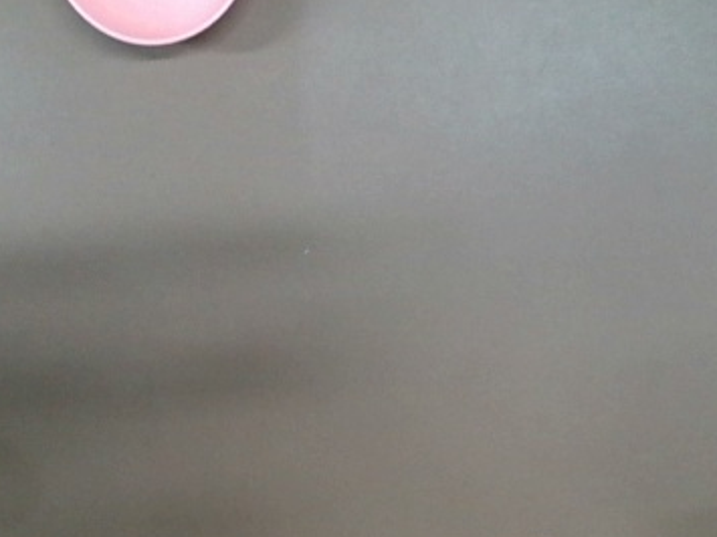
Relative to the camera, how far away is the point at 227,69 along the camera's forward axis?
1.831 ft

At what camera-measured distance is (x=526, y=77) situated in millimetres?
548

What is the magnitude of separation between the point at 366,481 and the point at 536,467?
131 mm

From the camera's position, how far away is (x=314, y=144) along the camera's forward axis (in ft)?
1.851

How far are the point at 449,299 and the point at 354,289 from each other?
0.070 m

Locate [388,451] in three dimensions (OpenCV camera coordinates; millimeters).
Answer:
(23, 141, 603)

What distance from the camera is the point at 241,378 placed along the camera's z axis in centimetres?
59.9

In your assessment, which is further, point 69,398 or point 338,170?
point 69,398

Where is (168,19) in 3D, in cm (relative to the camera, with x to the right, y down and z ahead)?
(-13.1, -17.2, 53.6)

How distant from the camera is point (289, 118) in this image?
562mm

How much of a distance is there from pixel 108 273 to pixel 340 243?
179 millimetres

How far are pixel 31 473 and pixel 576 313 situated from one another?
44.8 centimetres

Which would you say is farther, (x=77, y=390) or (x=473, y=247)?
(x=77, y=390)

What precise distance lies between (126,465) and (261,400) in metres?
0.125

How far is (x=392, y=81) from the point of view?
554 millimetres

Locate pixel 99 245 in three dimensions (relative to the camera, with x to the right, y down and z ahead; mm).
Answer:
(-196, -18, 586)

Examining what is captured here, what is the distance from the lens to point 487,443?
598mm

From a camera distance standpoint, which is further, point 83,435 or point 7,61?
point 83,435

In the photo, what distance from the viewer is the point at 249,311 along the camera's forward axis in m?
0.589

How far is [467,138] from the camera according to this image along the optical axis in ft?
1.830

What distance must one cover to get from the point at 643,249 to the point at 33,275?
456mm
